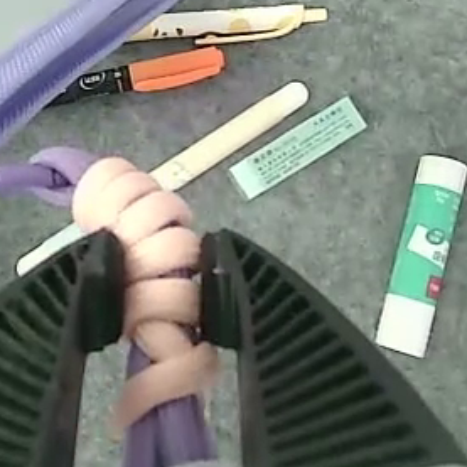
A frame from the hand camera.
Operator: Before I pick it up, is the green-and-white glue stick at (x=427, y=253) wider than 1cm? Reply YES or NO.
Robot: YES
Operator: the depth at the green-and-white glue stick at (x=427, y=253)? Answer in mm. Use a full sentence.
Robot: The green-and-white glue stick at (x=427, y=253) has a depth from the camera of 314mm.
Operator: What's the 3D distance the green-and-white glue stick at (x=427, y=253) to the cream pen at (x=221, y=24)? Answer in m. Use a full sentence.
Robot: Measured point to point, the green-and-white glue stick at (x=427, y=253) and the cream pen at (x=221, y=24) are 0.130m apart.
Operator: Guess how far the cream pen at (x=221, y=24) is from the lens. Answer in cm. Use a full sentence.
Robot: Looking through the camera, the cream pen at (x=221, y=24) is about 33.8cm away.
